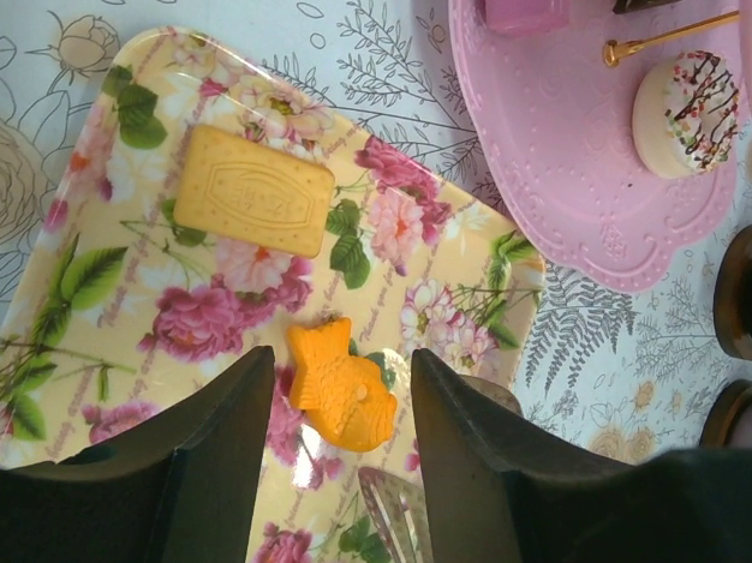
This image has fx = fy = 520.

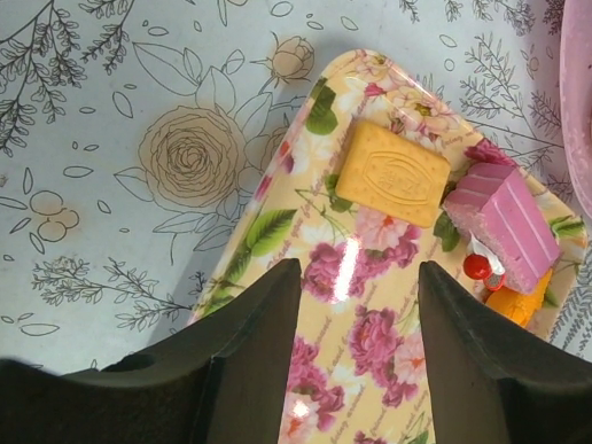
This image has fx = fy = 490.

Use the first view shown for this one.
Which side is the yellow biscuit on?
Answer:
Left
